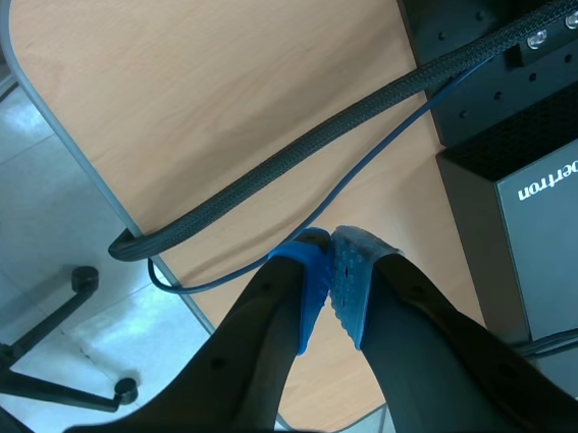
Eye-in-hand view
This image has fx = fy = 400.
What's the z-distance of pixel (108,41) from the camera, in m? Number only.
0.254
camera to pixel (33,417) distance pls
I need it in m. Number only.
1.250
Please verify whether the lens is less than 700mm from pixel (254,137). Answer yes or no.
Yes
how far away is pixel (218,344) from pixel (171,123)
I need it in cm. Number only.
23.3
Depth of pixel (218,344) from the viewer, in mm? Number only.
73
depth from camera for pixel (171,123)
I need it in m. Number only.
0.278
